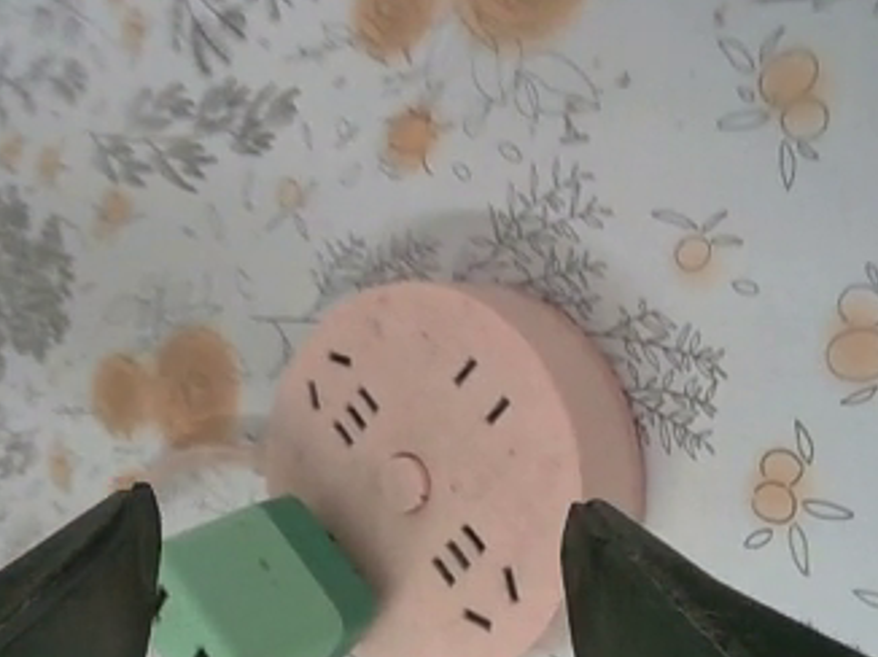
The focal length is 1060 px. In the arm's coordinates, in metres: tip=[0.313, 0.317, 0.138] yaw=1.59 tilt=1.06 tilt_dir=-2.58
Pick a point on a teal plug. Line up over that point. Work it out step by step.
Teal plug: at (267, 604)
Spot straight below the gripper: (732, 462)
Gap right in the picture ≈ -0.083 m
Gap up in the picture ≈ -0.033 m
Picture right, in the arm's axes = (cos(yaw), sin(yaw)) = (cos(1.59), sin(1.59)) = (-0.019, 1.000)
Picture up, in the arm's axes = (-sin(yaw), cos(yaw)) = (-1.000, -0.019)
Move = gap right × picture right + gap up × picture up = -0.083 × (-0.019, 1.000) + (-0.033) × (-1.000, -0.019) = (0.035, -0.082) m
Goal = tip + move = (0.313, 0.317) + (0.035, -0.082) = (0.348, 0.235) m
Distance to move = √(0.035² + (-0.082)²) = 0.089 m
Lined up already (within 0.02 m)? 0.089 ≥ 0.02, so no
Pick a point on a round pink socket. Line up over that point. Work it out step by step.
Round pink socket: at (448, 416)
Spot straight below the gripper: (732, 462)
Gap right in the picture ≈ -0.057 m
Gap up in the picture ≈ 0.010 m
Picture right, in the arm's axes = (cos(yaw), sin(yaw)) = (cos(1.59), sin(1.59)) = (-0.019, 1.000)
Picture up, in the arm's axes = (-sin(yaw), cos(yaw)) = (-1.000, -0.019)
Move = gap right × picture right + gap up × picture up = -0.057 × (-0.019, 1.000) + 0.010 × (-1.000, -0.019) = (-0.009, -0.057) m
Goal = tip + move = (0.313, 0.317) + (-0.009, -0.057) = (0.304, 0.260) m
Distance to move = √((-0.009)² + (-0.057)²) = 0.058 m
Lined up already (within 0.02 m)? 0.058 ≥ 0.02, so no
